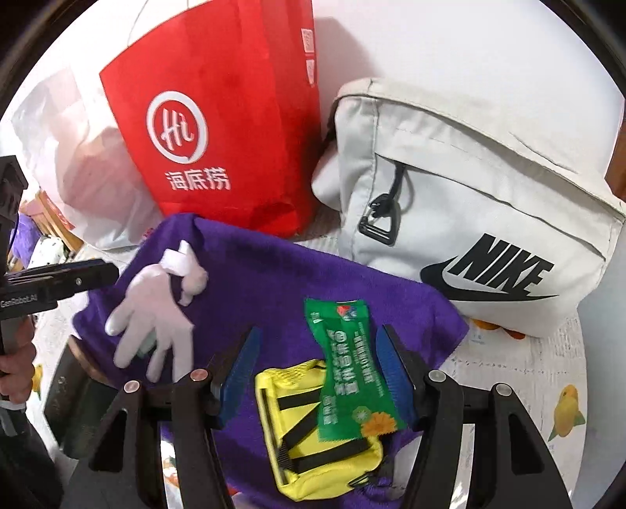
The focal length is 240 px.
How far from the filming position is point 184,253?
0.825ft

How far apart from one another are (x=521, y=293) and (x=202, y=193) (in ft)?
1.106

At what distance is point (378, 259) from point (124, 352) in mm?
257

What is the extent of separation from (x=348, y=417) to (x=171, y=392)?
0.107 m

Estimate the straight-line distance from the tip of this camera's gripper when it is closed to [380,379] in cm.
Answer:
6.1

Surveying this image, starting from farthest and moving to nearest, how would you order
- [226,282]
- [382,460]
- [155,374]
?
[226,282] → [155,374] → [382,460]

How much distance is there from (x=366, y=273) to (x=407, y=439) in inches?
5.60

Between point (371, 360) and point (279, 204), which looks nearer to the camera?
point (371, 360)

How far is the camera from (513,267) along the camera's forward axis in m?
0.143

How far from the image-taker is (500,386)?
0.060 metres

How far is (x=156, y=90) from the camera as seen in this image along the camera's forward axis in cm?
14.3

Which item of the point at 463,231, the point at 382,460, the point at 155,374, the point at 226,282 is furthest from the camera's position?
the point at 226,282

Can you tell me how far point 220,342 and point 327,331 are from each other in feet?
0.343

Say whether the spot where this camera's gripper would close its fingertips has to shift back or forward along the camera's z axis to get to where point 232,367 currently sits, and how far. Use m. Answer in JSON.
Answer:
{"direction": "back", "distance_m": 0.050}

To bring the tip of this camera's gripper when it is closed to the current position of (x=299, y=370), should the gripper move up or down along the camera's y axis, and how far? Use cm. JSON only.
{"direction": "down", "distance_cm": 4.0}

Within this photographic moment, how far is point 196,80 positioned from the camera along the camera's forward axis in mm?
137

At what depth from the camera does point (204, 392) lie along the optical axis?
66mm

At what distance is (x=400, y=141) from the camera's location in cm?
14.7

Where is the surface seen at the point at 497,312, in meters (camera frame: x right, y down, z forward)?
(0.163, 0.042, 0.173)

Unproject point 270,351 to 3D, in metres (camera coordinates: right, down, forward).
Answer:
(-0.042, 0.074, 0.200)

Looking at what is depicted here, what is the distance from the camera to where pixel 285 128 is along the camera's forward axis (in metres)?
0.177

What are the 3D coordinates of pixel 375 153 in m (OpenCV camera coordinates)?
(0.043, -0.086, 0.166)

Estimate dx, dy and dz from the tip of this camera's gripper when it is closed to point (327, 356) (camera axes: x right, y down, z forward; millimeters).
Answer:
(5, 28, 35)

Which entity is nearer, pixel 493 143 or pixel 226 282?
pixel 493 143

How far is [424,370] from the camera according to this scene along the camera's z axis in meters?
0.078

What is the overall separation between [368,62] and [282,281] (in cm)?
26.4

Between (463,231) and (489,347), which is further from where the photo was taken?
(489,347)
